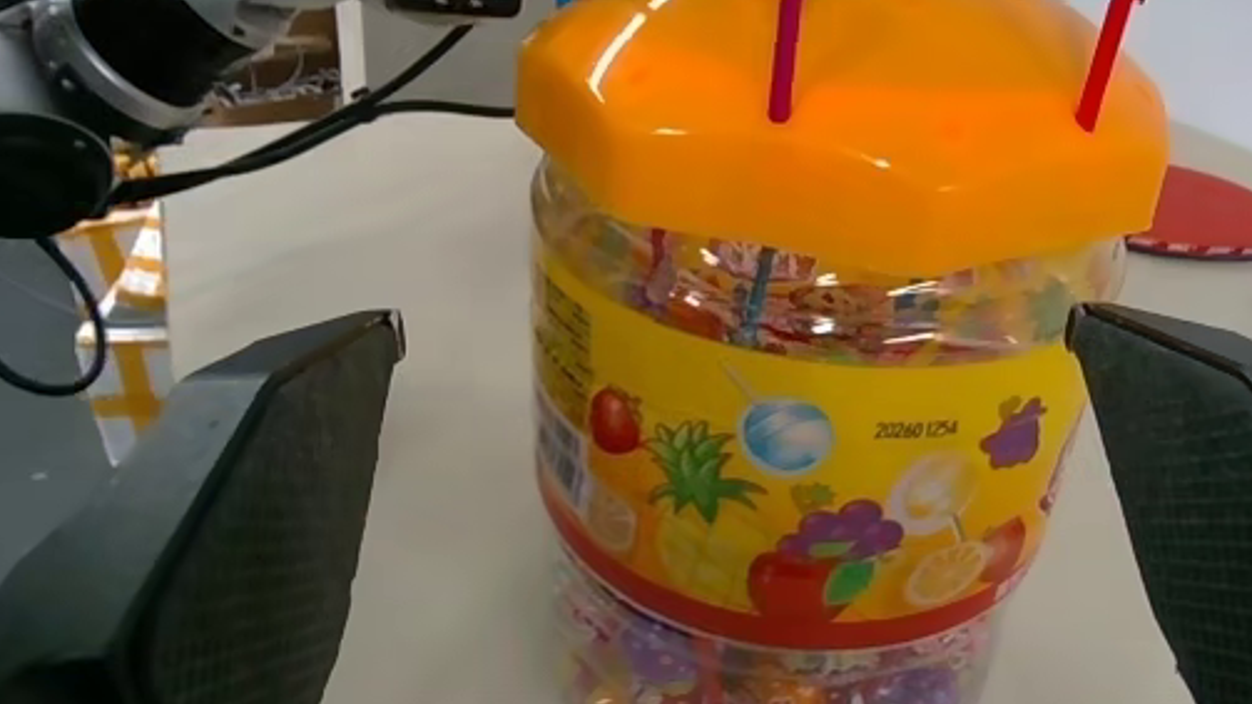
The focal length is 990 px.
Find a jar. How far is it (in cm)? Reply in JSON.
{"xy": [807, 386], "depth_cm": 17.6}
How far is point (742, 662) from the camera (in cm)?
21.7
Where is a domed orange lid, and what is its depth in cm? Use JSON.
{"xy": [929, 155], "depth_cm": 15.4}
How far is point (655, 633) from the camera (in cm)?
22.5
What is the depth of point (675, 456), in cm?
19.3
